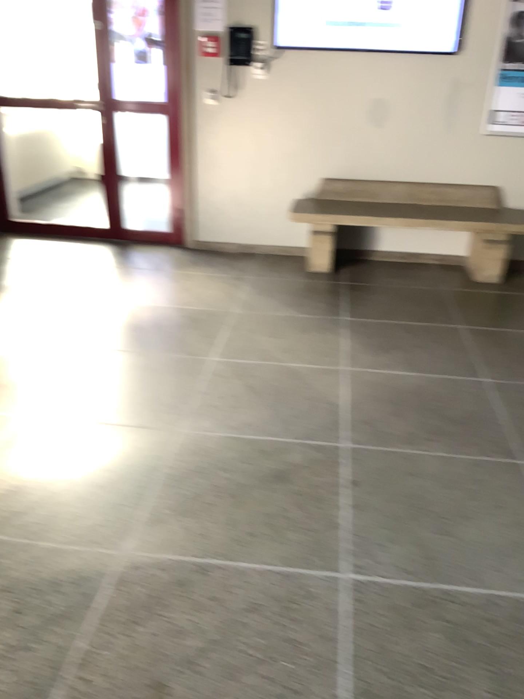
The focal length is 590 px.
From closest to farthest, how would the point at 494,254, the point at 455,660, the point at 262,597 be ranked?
the point at 455,660 → the point at 262,597 → the point at 494,254

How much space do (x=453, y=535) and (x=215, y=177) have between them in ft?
11.5

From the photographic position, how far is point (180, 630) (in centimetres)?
157

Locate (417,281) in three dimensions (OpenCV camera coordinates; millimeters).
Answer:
(1129, -484, 4289)

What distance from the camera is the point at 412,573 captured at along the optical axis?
5.79 ft

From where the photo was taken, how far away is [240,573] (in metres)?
1.75

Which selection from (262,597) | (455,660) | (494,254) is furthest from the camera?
(494,254)

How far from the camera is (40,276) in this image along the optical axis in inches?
163

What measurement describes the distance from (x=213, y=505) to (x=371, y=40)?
11.3 ft

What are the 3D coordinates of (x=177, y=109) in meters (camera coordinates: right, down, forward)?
(-0.65, -1.81, 4.46)

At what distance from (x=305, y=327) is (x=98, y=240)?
2.36 metres

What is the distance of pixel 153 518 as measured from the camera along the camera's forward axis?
1957mm

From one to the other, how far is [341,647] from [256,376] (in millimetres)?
1502

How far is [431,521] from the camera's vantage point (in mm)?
1970

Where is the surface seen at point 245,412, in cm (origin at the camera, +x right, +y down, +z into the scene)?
(-8, 29, 258)

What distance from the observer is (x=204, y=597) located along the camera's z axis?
5.47 ft

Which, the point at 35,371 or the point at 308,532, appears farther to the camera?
the point at 35,371

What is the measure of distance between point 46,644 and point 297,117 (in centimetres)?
386

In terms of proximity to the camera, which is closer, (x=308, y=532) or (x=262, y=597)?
(x=262, y=597)

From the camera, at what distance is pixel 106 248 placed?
477 cm

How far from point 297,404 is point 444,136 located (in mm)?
2697

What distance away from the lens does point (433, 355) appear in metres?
3.14

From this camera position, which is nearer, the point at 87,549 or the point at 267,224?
the point at 87,549
